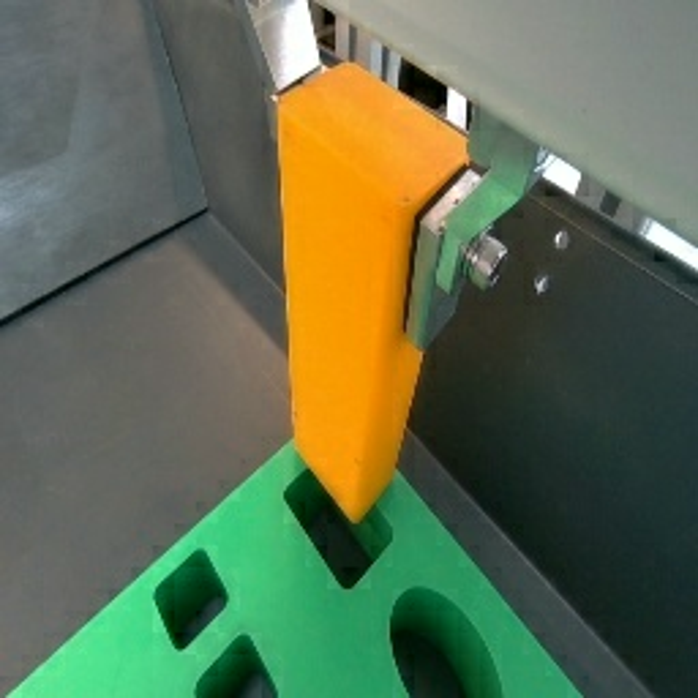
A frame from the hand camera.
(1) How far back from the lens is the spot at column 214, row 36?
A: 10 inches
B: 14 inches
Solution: B: 14 inches
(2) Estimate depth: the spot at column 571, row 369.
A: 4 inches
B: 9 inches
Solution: B: 9 inches
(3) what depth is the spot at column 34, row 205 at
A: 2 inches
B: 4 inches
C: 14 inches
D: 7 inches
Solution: C: 14 inches
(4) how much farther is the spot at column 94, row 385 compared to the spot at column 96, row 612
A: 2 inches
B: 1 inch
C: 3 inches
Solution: C: 3 inches
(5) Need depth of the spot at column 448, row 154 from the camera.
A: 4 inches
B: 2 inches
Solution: A: 4 inches
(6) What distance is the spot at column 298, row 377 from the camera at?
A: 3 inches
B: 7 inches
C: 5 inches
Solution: B: 7 inches
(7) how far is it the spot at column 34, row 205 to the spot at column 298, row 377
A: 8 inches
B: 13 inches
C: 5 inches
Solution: B: 13 inches
